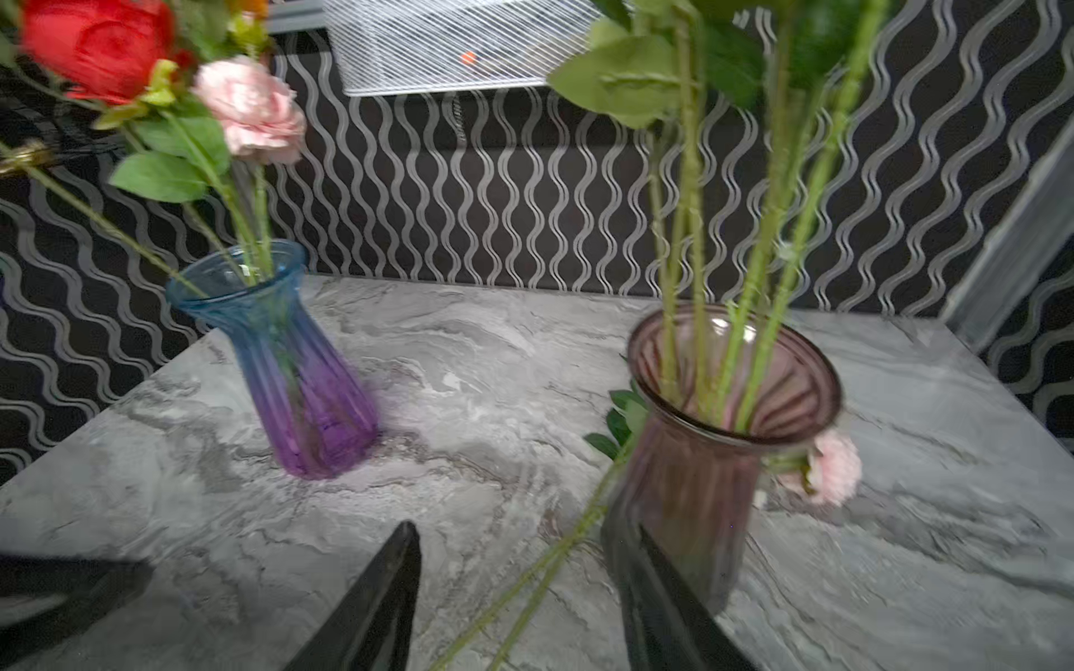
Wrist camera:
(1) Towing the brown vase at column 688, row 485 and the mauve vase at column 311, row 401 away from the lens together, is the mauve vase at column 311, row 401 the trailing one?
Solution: no
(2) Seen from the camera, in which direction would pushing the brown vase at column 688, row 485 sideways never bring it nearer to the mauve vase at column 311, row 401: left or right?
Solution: right
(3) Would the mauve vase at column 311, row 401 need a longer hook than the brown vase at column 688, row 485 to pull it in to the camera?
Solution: yes
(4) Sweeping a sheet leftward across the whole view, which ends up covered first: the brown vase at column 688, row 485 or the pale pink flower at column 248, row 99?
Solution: the brown vase
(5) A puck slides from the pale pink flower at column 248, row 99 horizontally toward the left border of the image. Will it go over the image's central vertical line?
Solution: no
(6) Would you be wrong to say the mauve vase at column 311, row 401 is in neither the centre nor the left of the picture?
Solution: yes
